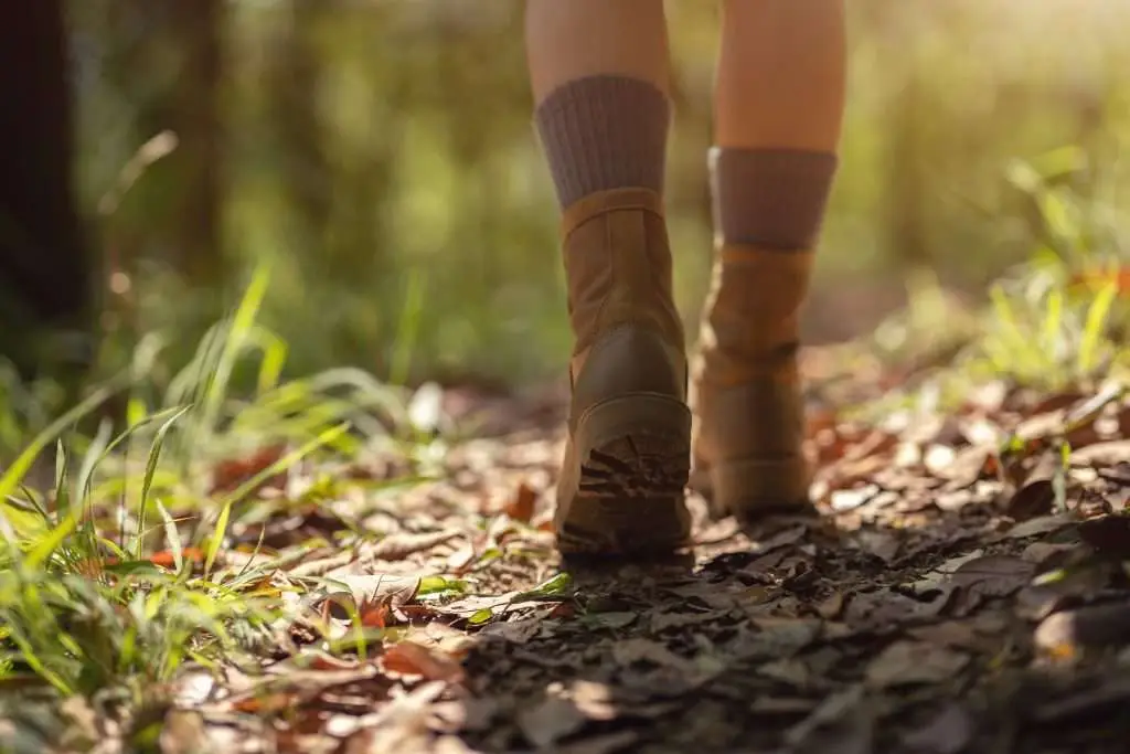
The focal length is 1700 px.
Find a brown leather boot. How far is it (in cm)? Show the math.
Position in the image: (622, 382)
Edge pixels: (619, 189), (626, 552)
Apparent size = sqrt((626 - 619)^2 + (552 - 189)^2) = 363 px
Real size ≈ 24.1 cm
Depth = focal length * real size / apparent size = 1700 * 24.1 / 363 = 112.9 cm
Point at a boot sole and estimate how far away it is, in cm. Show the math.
Position in the image: (631, 476)
Edge pixels: (619, 554), (646, 393)
Apparent size = sqrt((646 - 619)^2 + (554 - 393)^2) = 163 px
Real size ≈ 10.6 cm
Depth = focal length * real size / apparent size = 1700 * 10.6 / 163 = 110.6 cm
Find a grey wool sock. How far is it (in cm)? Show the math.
Position in the image: (770, 195)
Edge pixels: (713, 195), (830, 192)
Apparent size = sqrt((830 - 713)^2 + (195 - 192)^2) = 117 px
Real size ≈ 8.4 cm
Depth = focal length * real size / apparent size = 1700 * 8.4 / 117 = 122.1 cm
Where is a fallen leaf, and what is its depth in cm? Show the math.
Position in the image: (914, 665)
Edge pixels: (866, 670), (969, 658)
Apparent size = sqrt((969 - 866)^2 + (670 - 658)^2) = 104 px
Real size ≈ 5.5 cm
Depth = focal length * real size / apparent size = 1700 * 5.5 / 104 = 89.9 cm
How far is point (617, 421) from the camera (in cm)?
108.3
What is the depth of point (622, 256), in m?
1.13
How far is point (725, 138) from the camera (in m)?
1.23
